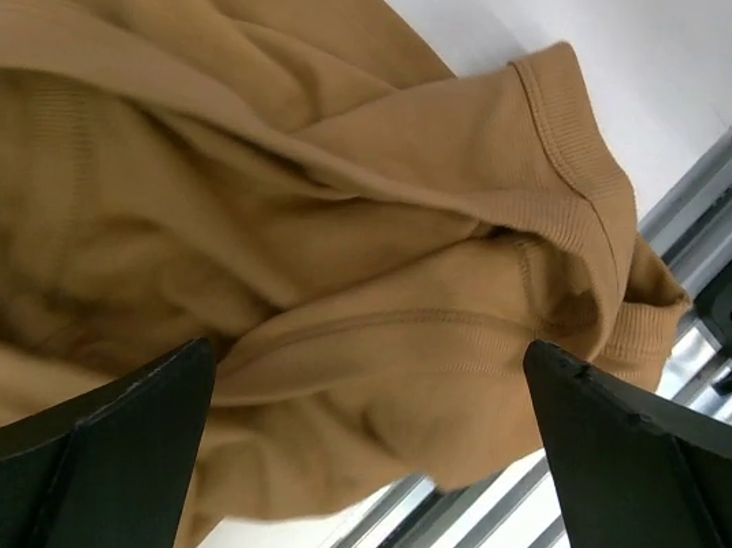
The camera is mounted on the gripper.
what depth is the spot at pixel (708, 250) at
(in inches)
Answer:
roughly 9.9 inches
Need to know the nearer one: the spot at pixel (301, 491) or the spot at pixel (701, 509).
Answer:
the spot at pixel (701, 509)
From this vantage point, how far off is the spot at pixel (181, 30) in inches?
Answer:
roughly 7.5 inches
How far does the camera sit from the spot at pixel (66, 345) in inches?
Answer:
roughly 8.0 inches
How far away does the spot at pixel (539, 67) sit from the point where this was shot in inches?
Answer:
roughly 7.8 inches
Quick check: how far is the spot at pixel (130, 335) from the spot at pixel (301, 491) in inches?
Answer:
roughly 3.5 inches
